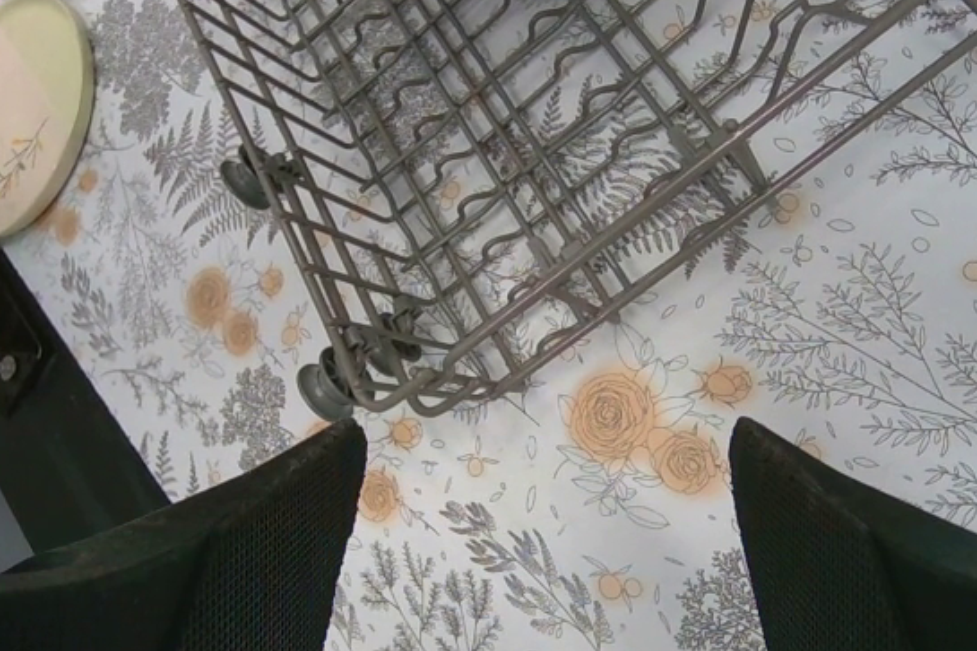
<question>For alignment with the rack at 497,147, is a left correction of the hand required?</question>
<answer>Yes</answer>
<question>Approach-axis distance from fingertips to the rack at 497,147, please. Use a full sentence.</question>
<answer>Measured along the approach axis, the fingertips are short of the rack at 497,147 by 23.9 centimetres.</answer>
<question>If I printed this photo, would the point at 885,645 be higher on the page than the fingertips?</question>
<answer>No.</answer>
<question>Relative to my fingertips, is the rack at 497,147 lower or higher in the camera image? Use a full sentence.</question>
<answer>In the camera image, the rack at 497,147 appears higher than the fingertips.</answer>
